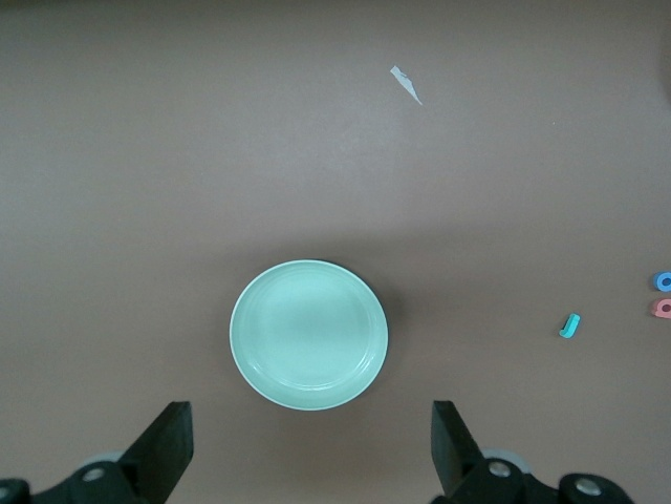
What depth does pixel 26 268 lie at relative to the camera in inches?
20.76

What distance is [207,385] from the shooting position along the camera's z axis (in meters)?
0.55

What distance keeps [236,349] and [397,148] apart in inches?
12.56

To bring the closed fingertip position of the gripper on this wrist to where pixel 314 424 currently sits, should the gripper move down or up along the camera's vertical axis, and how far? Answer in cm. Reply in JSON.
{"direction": "down", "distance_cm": 16.8}

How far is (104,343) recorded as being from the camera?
543mm

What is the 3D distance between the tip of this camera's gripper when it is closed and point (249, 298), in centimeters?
36.0

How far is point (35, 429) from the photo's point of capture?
22.36 inches

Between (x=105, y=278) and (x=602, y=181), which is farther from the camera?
(x=105, y=278)

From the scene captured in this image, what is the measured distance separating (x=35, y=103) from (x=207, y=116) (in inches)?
8.33

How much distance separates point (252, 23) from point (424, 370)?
47.8 cm

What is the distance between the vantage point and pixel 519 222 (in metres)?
0.50

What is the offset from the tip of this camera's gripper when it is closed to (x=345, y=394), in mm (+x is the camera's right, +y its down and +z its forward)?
(19, 115, 359)

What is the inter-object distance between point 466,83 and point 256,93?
0.818 ft

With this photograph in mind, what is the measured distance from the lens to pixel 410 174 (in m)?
0.50

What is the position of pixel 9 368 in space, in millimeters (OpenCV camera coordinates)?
(-451, 153, 553)

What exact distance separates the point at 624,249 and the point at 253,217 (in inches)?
18.39

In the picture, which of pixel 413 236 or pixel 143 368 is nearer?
pixel 413 236

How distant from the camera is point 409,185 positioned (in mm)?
499

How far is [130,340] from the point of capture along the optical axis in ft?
1.78

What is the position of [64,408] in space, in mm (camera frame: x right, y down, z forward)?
(-382, 212, 561)

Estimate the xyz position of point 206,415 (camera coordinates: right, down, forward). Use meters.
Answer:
(-0.183, 0.218, 0.557)

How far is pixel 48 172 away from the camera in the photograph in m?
0.51

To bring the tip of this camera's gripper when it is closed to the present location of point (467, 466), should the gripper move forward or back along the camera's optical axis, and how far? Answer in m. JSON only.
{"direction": "back", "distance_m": 0.052}

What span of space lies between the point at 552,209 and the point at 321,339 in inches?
13.07
